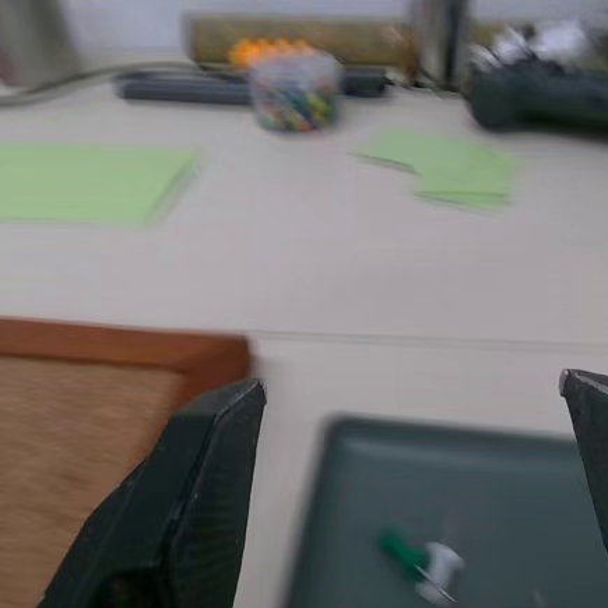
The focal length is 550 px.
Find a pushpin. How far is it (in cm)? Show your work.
Location: (445, 562)
Endpoints: (429, 601), (447, 546)
Size in the image = √((447 - 429)² + (601 - 546)²) = 58 px
Physical size ≈ 1.5 cm
Depth = focal length × physical size / size in the image = 550 × 1.5 / 58 = 14.2 cm
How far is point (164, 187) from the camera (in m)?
0.332
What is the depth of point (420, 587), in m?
0.146
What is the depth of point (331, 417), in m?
0.192
